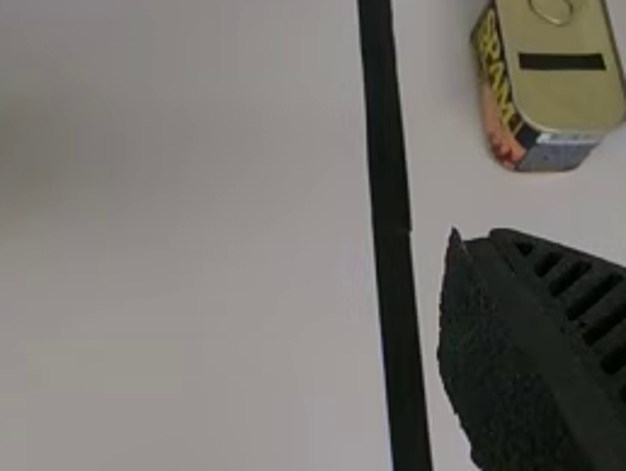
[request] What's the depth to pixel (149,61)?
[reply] The camera sees pixel (149,61) at a depth of 50.1 cm.
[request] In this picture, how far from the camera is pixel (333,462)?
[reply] The depth of pixel (333,462) is 43.5 cm.
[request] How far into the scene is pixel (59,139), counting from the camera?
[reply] Pixel (59,139) is at a depth of 47.6 cm.
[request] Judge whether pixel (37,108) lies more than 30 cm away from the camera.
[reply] yes
